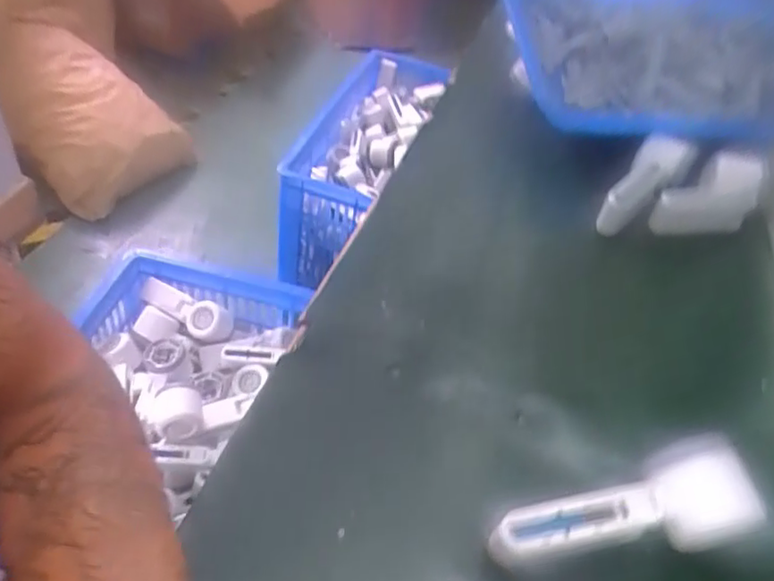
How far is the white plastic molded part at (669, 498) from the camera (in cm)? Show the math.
Edges: (495, 561), (743, 461)
True size ≈ 16.2 cm
Apparent size = √((743 − 495)² + (561 − 461)²) = 267 px
Focal length ≈ 610 px
Depth = focal length × true size / apparent size = 610 × 16.2 / 267 = 37.0 cm
